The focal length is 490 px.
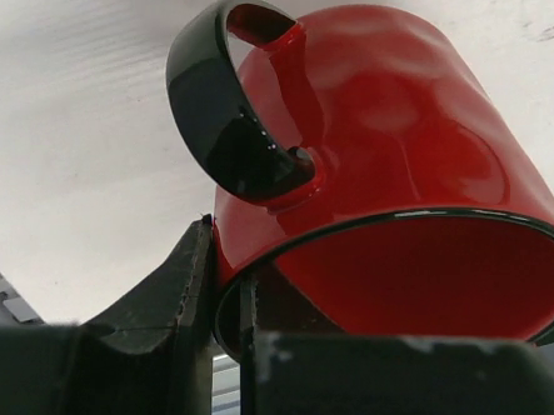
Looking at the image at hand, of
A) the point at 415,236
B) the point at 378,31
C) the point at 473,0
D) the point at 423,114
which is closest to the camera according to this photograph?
the point at 423,114

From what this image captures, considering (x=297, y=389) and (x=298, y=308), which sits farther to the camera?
(x=298, y=308)

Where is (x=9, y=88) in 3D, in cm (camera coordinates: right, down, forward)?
(-10.8, -4.8, 18.9)

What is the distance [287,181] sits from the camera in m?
0.100

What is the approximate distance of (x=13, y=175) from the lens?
21.6 centimetres

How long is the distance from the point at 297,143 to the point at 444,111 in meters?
0.036

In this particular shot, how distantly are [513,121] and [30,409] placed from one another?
0.253 metres

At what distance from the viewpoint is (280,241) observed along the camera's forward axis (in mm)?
102

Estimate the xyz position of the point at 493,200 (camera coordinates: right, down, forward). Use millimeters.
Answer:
(44, -2, 103)

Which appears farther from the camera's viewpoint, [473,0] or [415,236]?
[473,0]

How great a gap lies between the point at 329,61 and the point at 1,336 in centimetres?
11.8

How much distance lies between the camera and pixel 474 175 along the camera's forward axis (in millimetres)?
106

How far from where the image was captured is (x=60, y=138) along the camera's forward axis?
0.680ft

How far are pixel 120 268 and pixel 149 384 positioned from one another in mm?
231

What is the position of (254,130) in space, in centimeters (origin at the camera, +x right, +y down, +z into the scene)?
(-0.4, -1.5, 9.4)

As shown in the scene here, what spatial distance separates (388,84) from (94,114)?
5.19 inches

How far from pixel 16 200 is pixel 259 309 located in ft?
0.608

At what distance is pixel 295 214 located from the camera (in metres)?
0.104

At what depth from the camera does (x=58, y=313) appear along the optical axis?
282mm

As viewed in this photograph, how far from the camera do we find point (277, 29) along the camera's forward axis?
147mm

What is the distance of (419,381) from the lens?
0.108 ft

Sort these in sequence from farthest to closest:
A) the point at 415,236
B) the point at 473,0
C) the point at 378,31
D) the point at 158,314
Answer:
the point at 473,0, the point at 415,236, the point at 378,31, the point at 158,314

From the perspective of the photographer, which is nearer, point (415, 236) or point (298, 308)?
point (298, 308)
